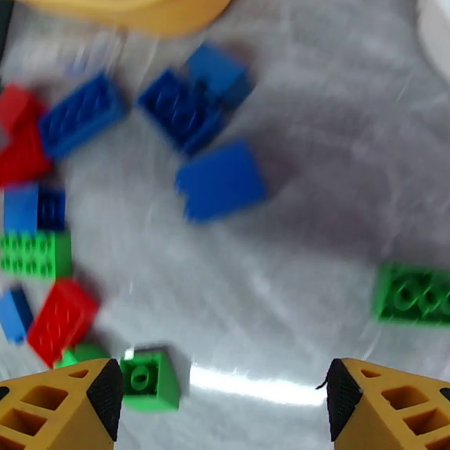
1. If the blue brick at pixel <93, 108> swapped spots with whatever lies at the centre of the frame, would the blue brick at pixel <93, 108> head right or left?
right
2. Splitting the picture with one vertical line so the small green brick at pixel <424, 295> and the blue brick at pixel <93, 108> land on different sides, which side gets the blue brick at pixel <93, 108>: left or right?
left
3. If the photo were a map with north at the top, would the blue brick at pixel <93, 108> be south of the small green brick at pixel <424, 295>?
no
